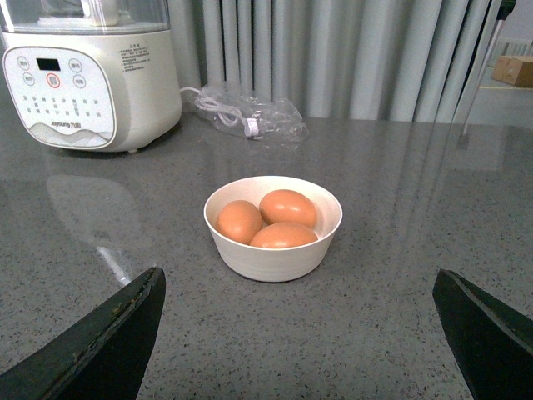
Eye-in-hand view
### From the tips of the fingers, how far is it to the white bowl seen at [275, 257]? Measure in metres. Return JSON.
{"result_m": 0.144}

